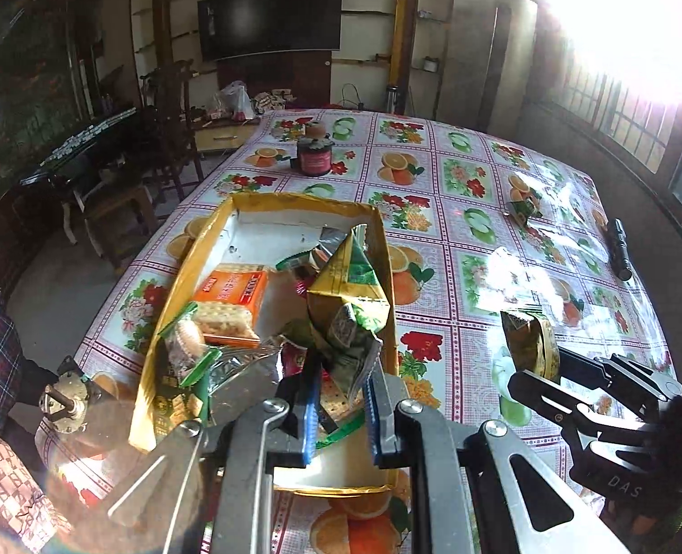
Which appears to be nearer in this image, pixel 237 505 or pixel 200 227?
pixel 237 505

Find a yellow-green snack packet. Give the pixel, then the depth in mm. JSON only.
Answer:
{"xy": [349, 280], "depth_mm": 108}

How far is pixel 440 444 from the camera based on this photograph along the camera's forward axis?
0.060 m

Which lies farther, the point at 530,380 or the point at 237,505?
the point at 530,380

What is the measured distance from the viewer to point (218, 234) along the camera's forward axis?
0.287m

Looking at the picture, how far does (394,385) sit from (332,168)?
0.432 meters

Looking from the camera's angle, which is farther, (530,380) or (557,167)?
(557,167)

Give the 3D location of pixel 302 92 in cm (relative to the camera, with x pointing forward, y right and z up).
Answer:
(202.4, -32.9, 160.7)

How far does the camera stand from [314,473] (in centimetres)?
16.2

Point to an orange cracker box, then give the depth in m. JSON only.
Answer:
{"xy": [232, 289], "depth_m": 0.219}

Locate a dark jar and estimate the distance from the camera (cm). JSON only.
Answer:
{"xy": [314, 156], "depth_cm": 40.8}

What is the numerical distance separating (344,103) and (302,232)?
226.2 cm

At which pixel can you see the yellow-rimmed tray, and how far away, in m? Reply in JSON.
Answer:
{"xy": [297, 201], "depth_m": 0.323}

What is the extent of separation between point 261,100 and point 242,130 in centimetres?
32.1

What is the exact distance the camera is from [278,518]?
0.441 feet

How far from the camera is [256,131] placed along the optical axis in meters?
0.560

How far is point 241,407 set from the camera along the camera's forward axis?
0.164m

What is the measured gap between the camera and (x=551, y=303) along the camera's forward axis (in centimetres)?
27.9

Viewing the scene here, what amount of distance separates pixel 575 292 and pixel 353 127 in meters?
0.507

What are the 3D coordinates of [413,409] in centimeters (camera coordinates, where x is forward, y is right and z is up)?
(7.5, 2.2, -4.0)

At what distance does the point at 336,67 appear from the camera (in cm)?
182.7
